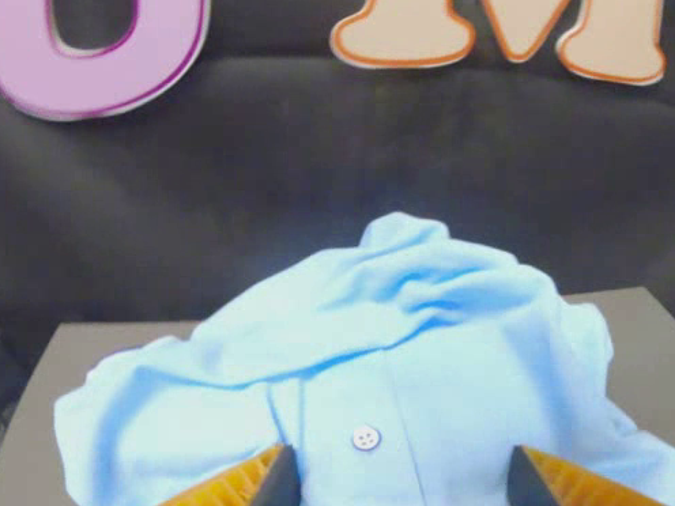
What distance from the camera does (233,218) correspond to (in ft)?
1.389

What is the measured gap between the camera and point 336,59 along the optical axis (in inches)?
12.80

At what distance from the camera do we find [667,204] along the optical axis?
0.435m

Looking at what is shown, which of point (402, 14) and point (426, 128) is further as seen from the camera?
point (426, 128)

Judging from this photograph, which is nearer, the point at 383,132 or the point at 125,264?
the point at 383,132

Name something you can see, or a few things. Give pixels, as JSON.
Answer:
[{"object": "light blue button-up shirt", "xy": [369, 363]}]

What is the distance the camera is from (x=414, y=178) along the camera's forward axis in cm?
40.3

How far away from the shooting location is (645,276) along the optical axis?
19.87 inches

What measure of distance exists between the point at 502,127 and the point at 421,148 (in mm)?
78

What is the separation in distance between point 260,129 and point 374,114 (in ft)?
0.320

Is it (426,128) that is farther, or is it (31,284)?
(31,284)

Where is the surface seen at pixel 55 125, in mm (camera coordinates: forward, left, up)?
(343, 271, 140)

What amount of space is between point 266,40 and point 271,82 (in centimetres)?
4.2

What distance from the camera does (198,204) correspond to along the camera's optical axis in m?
0.411

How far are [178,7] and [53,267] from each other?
0.343 meters

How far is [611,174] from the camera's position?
40.5 centimetres

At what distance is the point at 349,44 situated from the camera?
1.038 ft

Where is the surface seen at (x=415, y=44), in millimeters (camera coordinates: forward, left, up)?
(317, -55, 193)
